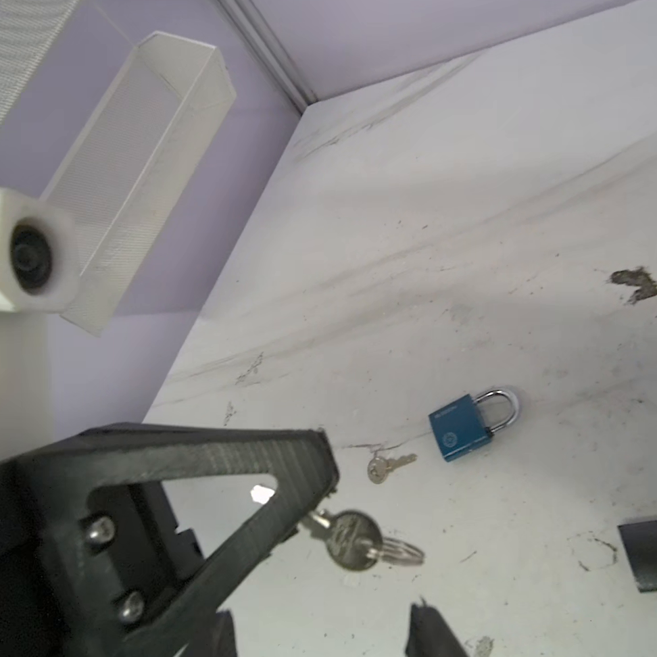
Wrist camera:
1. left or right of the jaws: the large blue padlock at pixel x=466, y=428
right
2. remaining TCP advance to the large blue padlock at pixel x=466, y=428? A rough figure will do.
about 210 mm
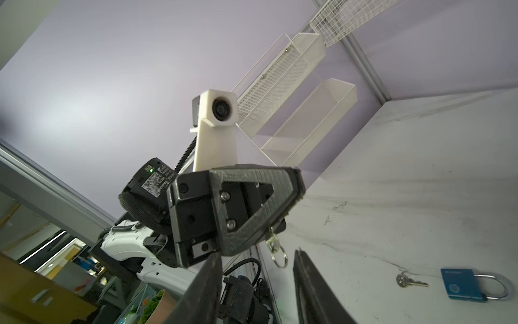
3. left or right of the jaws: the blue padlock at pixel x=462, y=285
right
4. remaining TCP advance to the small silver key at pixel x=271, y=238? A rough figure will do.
about 31 mm
